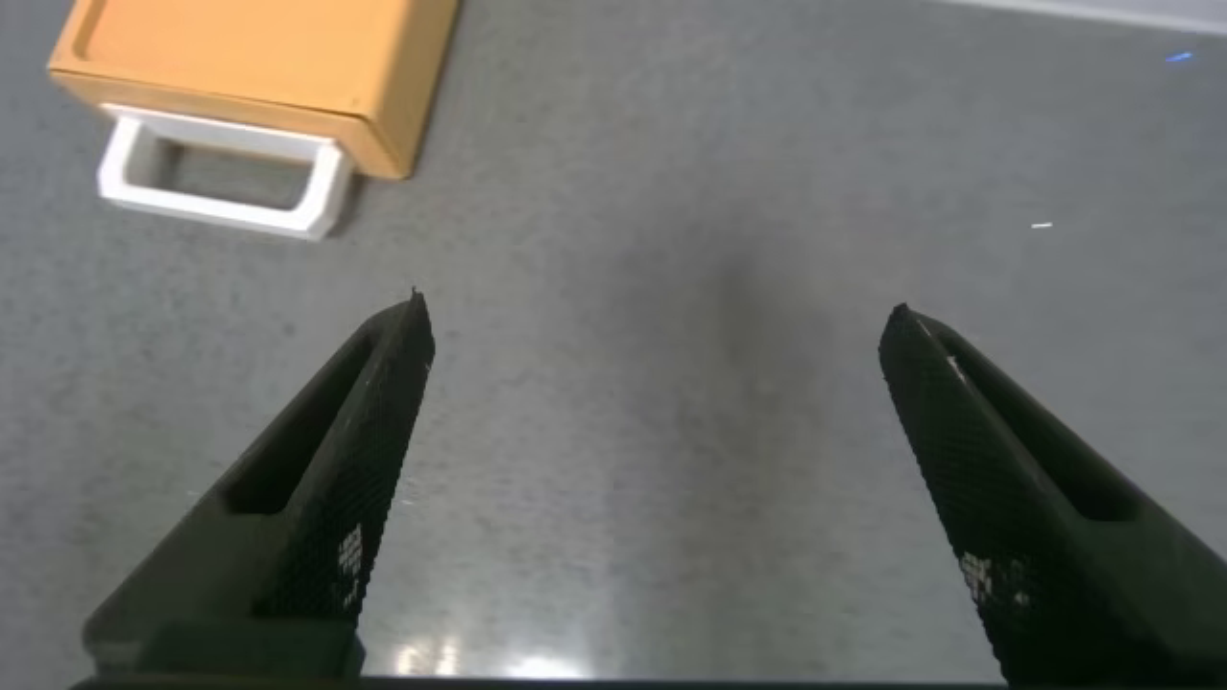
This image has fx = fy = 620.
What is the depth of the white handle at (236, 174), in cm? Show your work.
Physical size ≈ 15.0 cm
Edge pixels: (106, 153), (344, 193)
Size in the image = √((344 − 106)² + (193 − 153)²) = 241 px
Distance from the camera = focal length × physical size ÷ size in the image = 620 × 15.0 ÷ 241 = 38.6 cm
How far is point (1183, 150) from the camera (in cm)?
41.7
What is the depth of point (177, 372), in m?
0.394
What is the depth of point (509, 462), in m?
0.377
